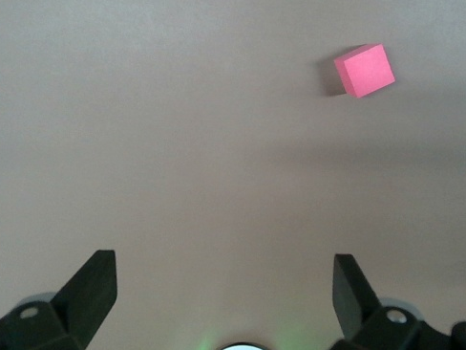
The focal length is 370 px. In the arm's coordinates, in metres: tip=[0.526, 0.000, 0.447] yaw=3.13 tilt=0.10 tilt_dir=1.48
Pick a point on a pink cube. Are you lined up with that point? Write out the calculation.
Pink cube: at (365, 70)
Where the gripper would land: (244, 120)
Error right in the picture ~ 0.178 m
Error up in the picture ~ 0.078 m
Picture right, in the arm's axes = (cos(yaw), sin(yaw)) = (cos(3.13), sin(3.13)) = (-1.000, 0.012)
Picture up, in the arm's axes = (-sin(yaw), cos(yaw)) = (-0.012, -1.000)
Move = error right * picture right + error up * picture up = 0.178 * (-1.000, 0.012) + 0.078 * (-0.012, -1.000) = (-0.179, -0.076) m
New position = tip + move = (0.526, 0.000) + (-0.179, -0.076) = (0.347, -0.076) m
Distance to move = sqrt((-0.179)**2 + (-0.076)**2) = 0.194 m
Lined up (within 0.02 m)? 0.194 >= 0.02, so no
